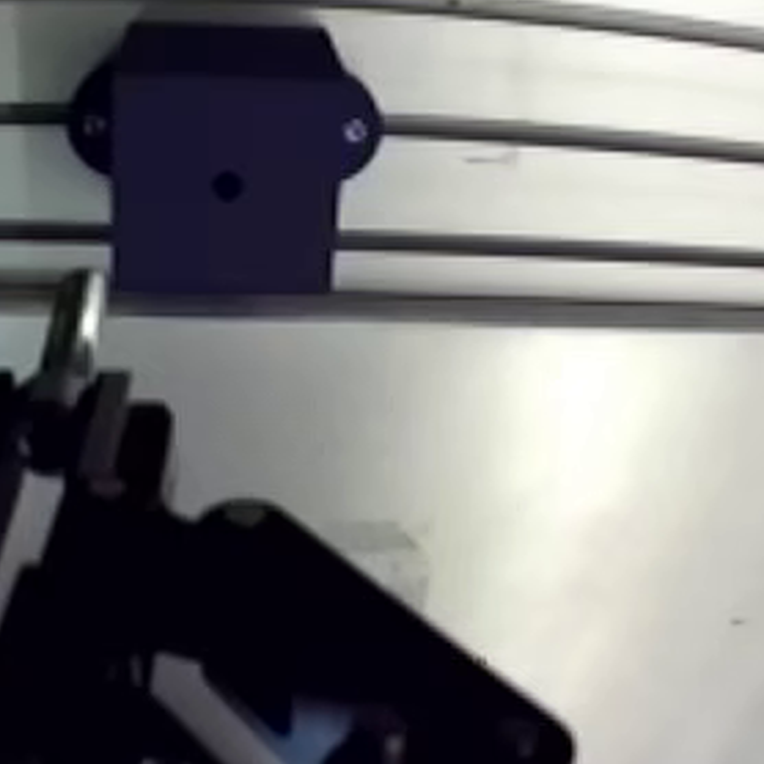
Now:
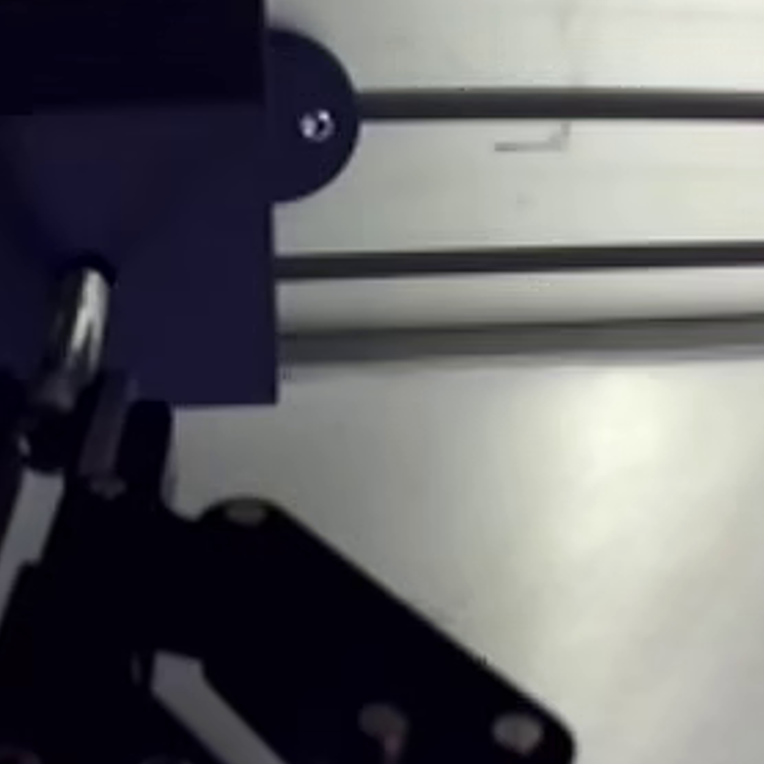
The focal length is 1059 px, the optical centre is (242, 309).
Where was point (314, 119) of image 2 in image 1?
[353, 127]
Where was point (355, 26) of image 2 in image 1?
[382, 69]
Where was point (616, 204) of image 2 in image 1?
[548, 207]
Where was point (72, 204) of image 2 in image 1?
[222, 139]
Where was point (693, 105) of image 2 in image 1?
[602, 141]
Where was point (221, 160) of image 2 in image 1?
[316, 118]
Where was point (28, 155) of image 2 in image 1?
[201, 104]
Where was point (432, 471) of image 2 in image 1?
[411, 408]
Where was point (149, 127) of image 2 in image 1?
[277, 94]
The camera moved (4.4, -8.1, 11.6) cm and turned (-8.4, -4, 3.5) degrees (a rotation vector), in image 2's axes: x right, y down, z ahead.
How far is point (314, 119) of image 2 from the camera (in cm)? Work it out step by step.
Match in image 1: (353, 127)
Lens distortion: small
Corrected for the turn = (353, 127) rotated by (8.4, 4, -3.5) degrees = (417, -50)
Disparity in y = -50 − 119 = -169 px
Pixels from centre = -50 − 309 = -359 px
Depth = (focal length × move down − pixels from centre × move ahead) / disparity = (1059 × (-8.1) − (-359) × 11.6) / (-169) = (-8577.9 − (-4164.4)) / (-169) = -4413.5 / (-169) = 26.1 cm
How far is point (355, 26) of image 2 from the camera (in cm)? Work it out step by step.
Match in image 1: (382, 69)
Lens distortion: too large to triangulate
Depth ≈ 25.2 cm
